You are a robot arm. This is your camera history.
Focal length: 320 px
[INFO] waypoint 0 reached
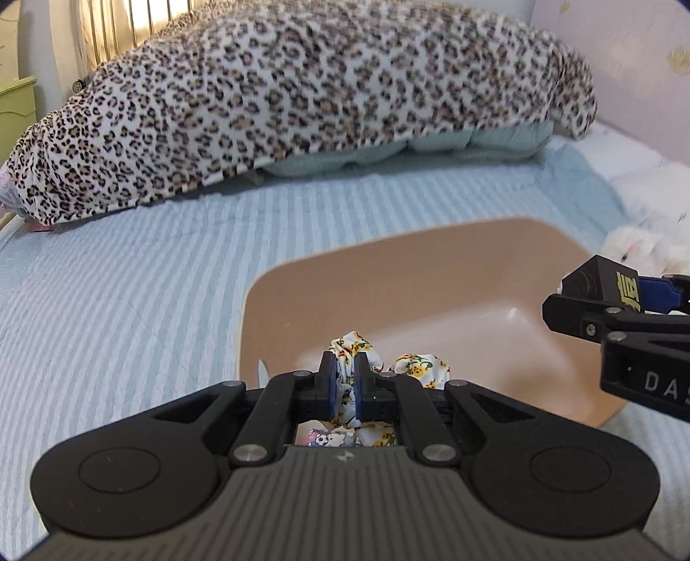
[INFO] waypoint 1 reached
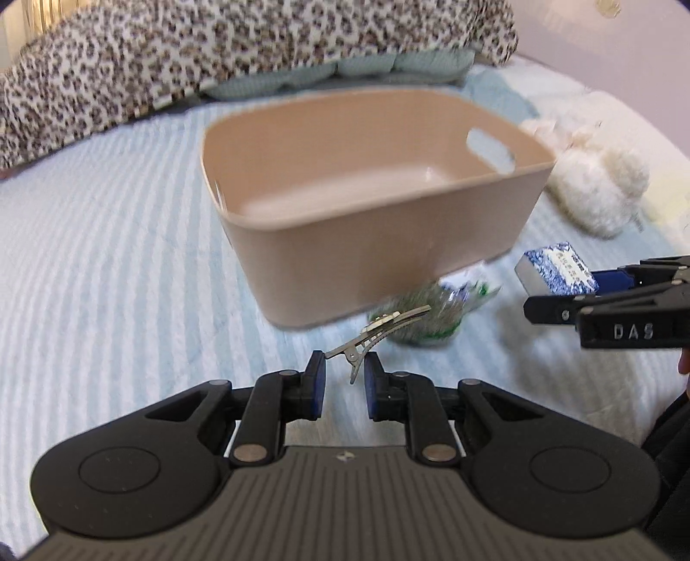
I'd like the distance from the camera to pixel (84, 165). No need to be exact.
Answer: 40 cm or so.
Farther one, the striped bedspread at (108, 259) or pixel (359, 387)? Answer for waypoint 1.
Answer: The striped bedspread at (108, 259) is further.
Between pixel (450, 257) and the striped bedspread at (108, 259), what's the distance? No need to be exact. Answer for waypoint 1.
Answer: 33 cm
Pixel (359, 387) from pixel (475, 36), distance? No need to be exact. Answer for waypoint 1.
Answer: approx 89 cm
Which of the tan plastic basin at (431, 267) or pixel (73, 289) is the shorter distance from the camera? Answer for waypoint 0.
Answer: That's the tan plastic basin at (431, 267).
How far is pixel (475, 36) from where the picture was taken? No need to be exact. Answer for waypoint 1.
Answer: Looks like 62 cm.
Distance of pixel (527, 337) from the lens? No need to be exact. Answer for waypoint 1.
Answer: Pixel (527, 337) sits about 25 cm away.
